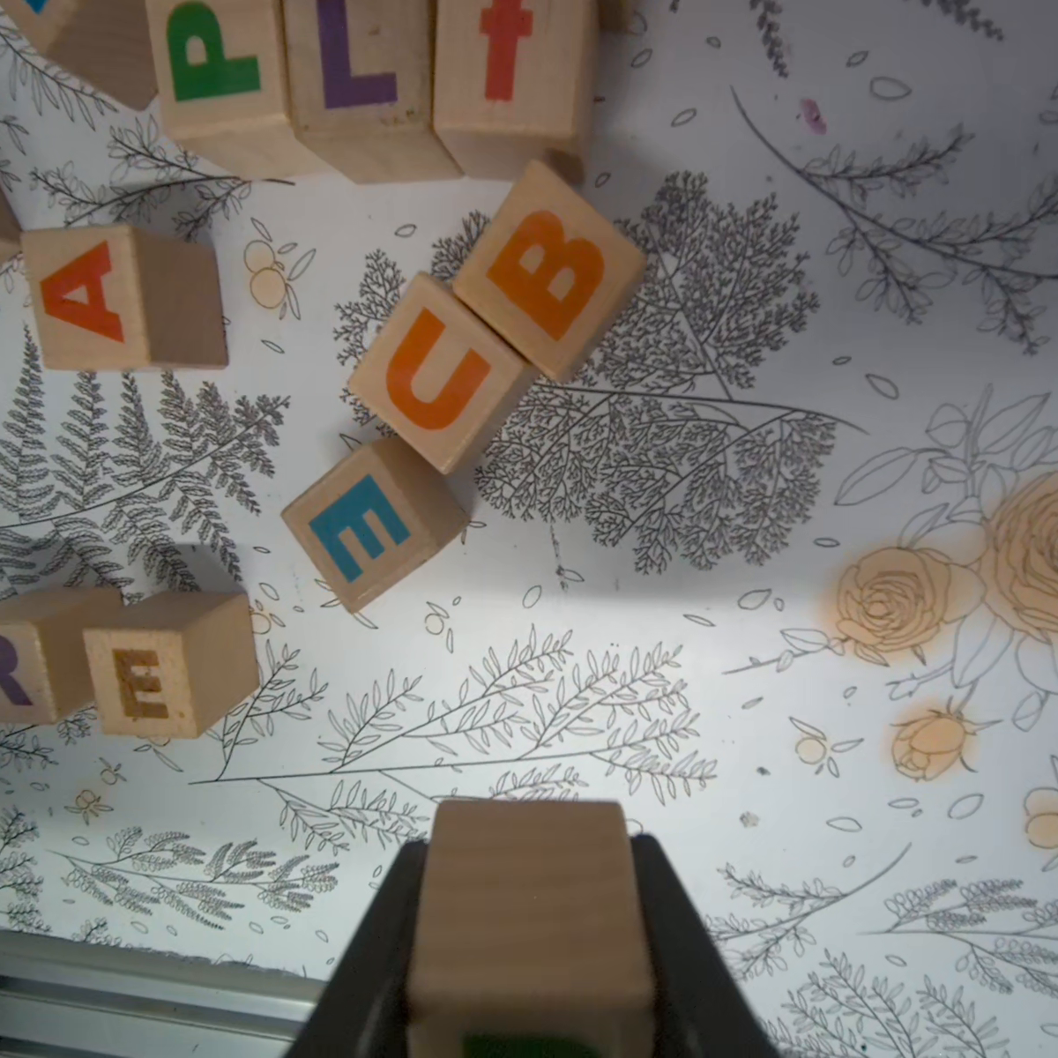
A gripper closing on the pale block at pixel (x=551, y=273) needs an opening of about 3.1 cm.
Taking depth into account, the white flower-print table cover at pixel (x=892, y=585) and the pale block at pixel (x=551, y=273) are 11.2 cm apart.
